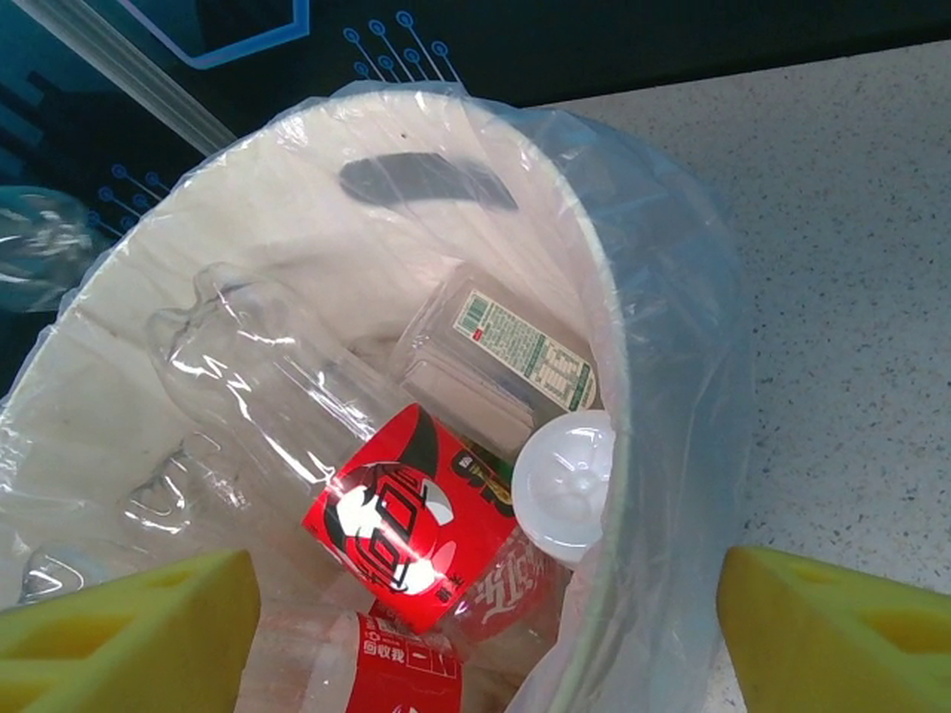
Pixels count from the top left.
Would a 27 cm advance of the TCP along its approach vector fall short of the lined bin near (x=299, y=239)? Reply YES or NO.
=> NO
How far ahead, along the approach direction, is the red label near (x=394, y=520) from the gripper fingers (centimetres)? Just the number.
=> 9.8
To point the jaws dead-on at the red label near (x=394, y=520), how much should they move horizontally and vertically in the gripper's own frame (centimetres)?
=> left: 3.2, down: 7.5
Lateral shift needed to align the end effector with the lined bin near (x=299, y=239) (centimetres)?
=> left: 8.6
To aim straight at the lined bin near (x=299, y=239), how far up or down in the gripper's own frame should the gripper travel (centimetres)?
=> up: 0.3
